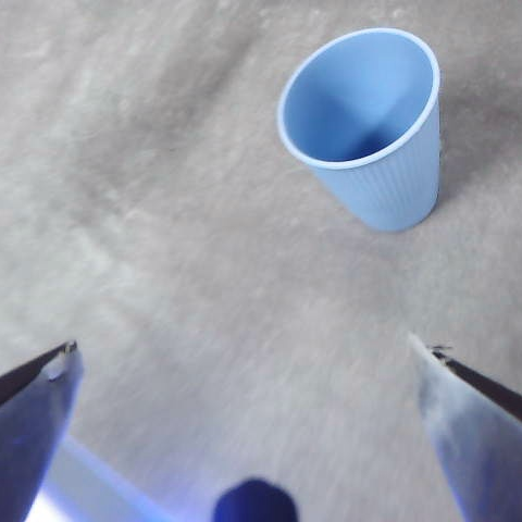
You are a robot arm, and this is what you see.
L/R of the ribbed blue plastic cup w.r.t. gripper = right
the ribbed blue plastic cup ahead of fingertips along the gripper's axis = 8 in
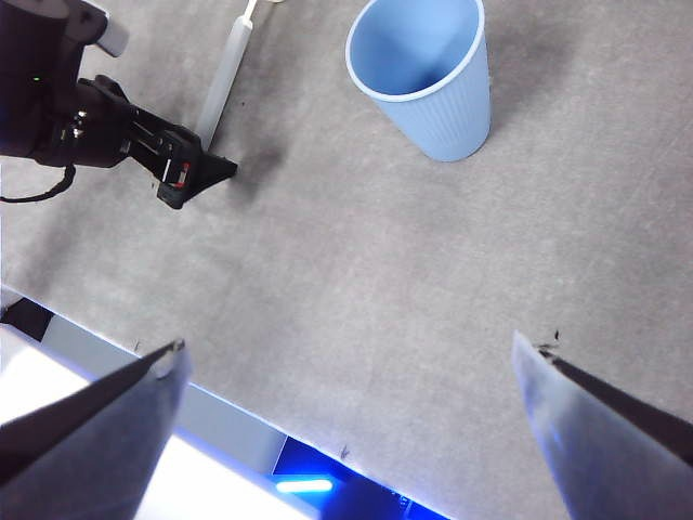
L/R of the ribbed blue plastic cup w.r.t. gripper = right
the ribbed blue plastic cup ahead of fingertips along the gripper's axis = 10 in
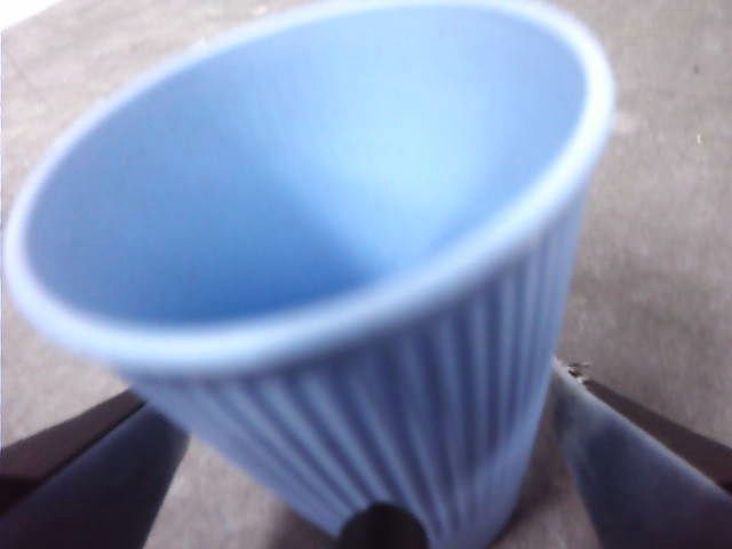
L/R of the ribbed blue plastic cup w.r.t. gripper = left
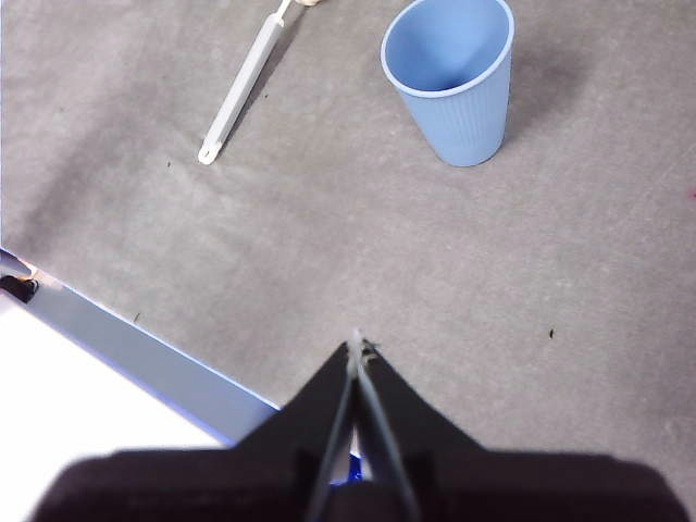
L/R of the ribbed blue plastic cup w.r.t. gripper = right
